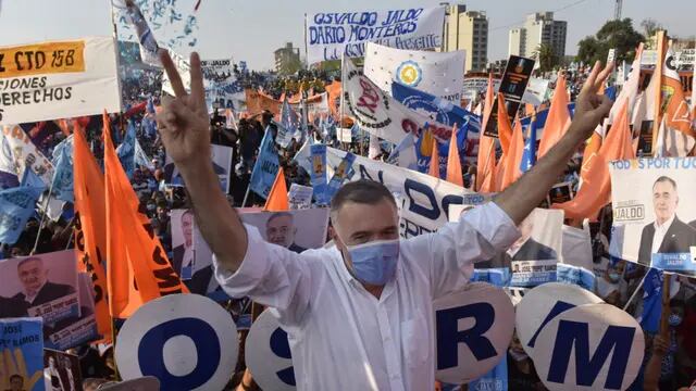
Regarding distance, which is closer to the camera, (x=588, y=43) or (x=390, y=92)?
(x=390, y=92)

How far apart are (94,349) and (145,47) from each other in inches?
203

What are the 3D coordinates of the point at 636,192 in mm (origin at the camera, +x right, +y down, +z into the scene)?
(1789, -17, 3699)

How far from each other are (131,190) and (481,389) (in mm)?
2429

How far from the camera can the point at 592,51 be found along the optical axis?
5309 cm

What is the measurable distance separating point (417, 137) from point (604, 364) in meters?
5.72

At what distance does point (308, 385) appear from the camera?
1775mm

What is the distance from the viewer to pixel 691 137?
20.5 feet

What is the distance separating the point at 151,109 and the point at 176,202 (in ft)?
33.8

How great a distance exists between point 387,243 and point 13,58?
4.89 metres

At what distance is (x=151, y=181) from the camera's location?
10.4 meters

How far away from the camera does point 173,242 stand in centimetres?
416

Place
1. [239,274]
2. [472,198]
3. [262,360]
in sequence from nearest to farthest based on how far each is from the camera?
[239,274] → [262,360] → [472,198]

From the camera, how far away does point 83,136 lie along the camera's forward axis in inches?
176

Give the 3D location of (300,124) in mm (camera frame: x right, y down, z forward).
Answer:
(-1124, -1692, 14180)

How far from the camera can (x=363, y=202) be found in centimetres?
179

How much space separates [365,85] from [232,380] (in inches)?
201

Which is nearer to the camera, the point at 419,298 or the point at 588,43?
the point at 419,298

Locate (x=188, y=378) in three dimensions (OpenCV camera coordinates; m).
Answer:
(-0.78, 0.90, 2.94)

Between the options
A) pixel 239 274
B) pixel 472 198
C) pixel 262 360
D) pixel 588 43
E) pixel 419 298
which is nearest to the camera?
pixel 239 274

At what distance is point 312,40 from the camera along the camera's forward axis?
11.0m

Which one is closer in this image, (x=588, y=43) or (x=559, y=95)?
(x=559, y=95)

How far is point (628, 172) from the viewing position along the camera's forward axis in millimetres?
3746
